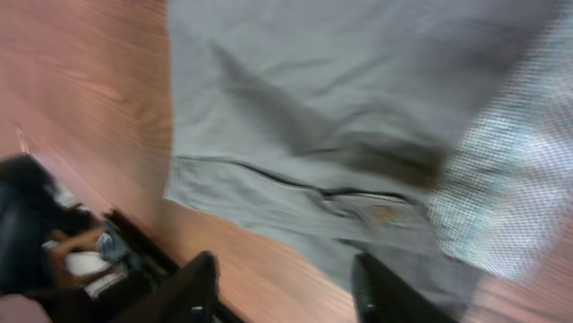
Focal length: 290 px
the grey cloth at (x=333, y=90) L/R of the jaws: Right
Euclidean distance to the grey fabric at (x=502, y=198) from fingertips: 14 cm
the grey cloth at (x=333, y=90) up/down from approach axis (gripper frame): Up: 3 cm
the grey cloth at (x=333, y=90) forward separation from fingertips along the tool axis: 13 cm
